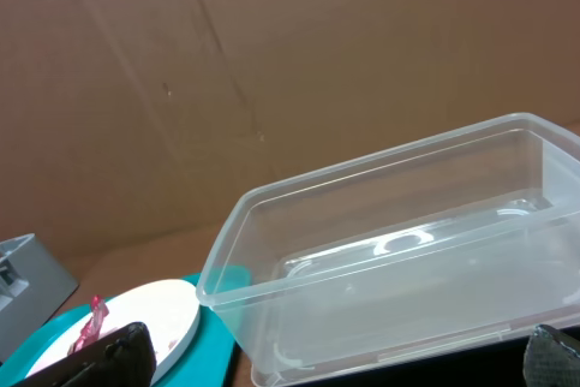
> How far should you strafe to line up with the red wrapper at 91,329, in centimetres? Answer in a sentence.
The TCP must translate sideways to align with the red wrapper at 91,329, by 27.4 cm left.
> How far does the hand need to go straight ahead to be even with the red wrapper at 91,329, in centimetres? Answer in a sentence.
Along the gripper's pointing direction, the red wrapper at 91,329 lies ahead of the fingertips by 25.6 cm.
